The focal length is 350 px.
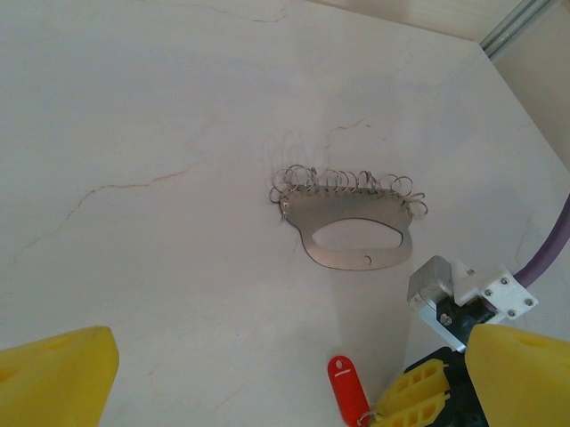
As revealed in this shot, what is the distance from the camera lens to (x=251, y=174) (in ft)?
1.007

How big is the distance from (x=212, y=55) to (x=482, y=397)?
36.4 centimetres

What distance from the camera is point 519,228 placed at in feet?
1.444

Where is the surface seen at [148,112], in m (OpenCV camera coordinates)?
(-0.116, -0.085, 0.294)

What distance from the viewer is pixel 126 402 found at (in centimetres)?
19.6

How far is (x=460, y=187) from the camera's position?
0.429m

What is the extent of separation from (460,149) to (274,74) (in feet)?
0.892

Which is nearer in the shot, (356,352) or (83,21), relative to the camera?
(356,352)

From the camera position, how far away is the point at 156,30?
34.3 cm

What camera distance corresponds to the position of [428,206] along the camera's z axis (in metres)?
0.385

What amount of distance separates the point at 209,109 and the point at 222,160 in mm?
57

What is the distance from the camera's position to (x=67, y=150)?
25.0cm

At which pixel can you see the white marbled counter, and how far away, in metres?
(134, 133), 0.279 metres

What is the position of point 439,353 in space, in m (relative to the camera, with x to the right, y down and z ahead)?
(0.105, 0.096, 0.238)

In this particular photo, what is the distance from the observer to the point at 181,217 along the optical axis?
0.262m

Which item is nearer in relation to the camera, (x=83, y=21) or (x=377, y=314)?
(x=377, y=314)

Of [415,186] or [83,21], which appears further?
[415,186]

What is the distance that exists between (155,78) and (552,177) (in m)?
0.588
